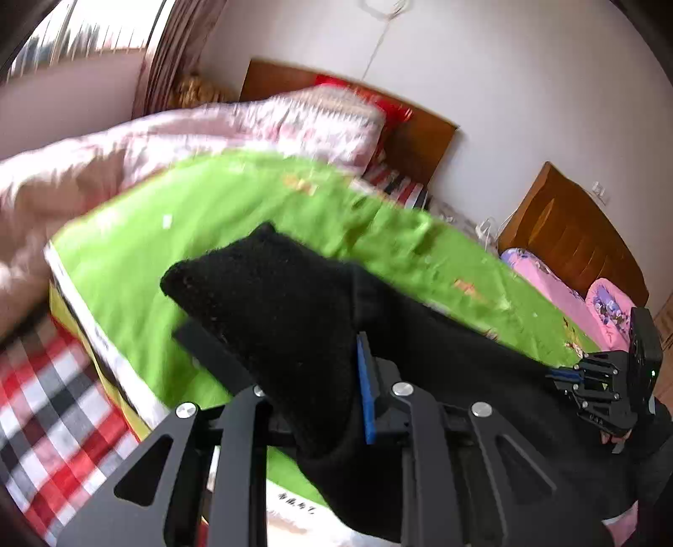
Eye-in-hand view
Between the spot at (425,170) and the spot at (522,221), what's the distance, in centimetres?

Estimated: 69.9 cm.

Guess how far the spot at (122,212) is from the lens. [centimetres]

I'd estimate 23.6 cm.

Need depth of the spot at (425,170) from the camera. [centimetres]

144.3 cm.

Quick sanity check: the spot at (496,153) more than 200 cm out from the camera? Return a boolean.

false

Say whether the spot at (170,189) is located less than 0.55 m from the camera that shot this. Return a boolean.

true

